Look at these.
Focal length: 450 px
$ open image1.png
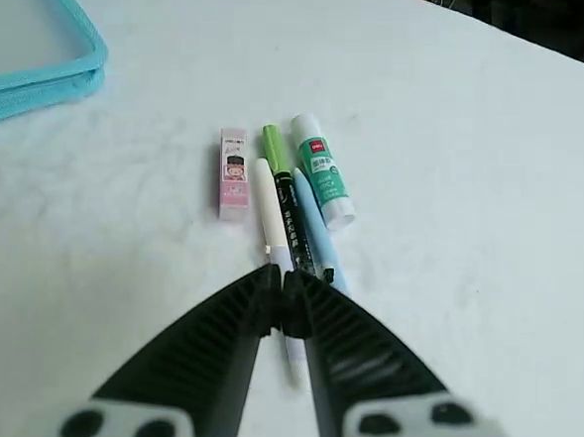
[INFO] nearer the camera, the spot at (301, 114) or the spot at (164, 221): The spot at (164, 221).
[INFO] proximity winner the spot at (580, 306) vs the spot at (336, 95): The spot at (580, 306).
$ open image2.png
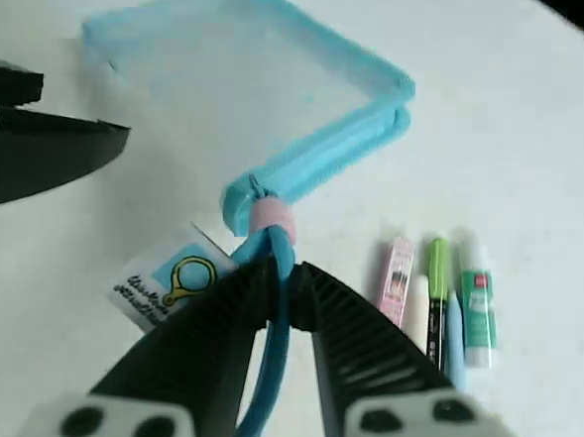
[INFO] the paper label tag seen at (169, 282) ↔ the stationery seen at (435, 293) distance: 21 cm.
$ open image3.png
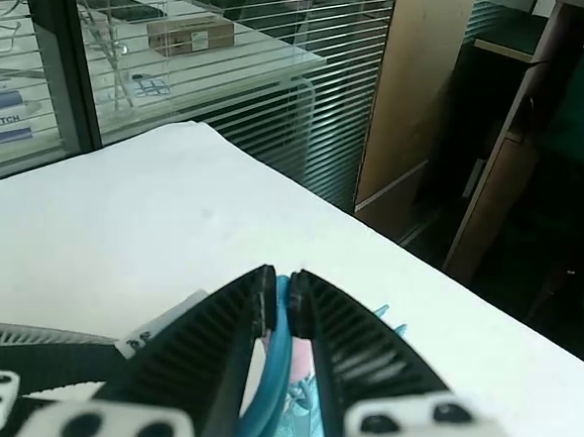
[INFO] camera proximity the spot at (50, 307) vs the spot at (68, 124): The spot at (50, 307).
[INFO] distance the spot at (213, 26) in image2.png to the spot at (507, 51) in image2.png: 24 cm.
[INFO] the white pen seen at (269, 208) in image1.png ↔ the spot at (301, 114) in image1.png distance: 8 cm.
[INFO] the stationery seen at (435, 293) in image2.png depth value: 30 cm.
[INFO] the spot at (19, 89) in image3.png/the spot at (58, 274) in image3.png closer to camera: The spot at (58, 274) in image3.png.
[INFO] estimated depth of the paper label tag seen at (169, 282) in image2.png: 13 cm.
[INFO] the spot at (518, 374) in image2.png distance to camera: 29 cm.
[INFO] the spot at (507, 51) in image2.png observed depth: 37 cm.
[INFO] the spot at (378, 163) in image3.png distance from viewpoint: 132 cm.
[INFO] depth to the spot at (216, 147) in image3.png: 74 cm.
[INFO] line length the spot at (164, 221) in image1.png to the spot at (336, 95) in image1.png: 16 cm.
